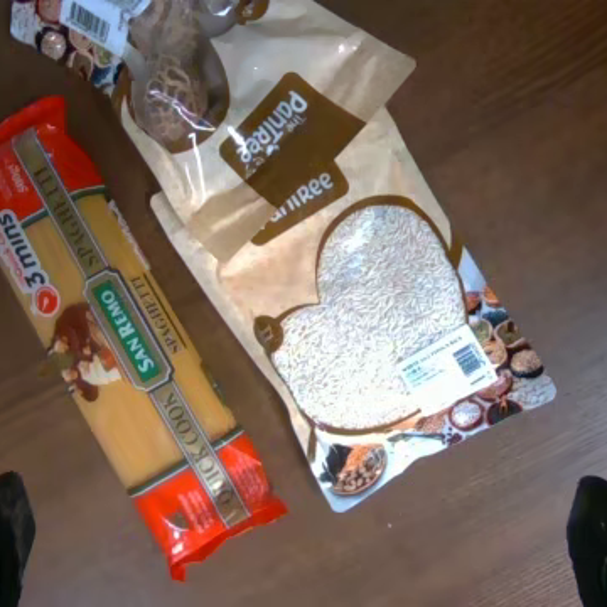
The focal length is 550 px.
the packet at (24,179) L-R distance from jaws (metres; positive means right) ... -0.18
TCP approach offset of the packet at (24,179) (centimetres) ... 27
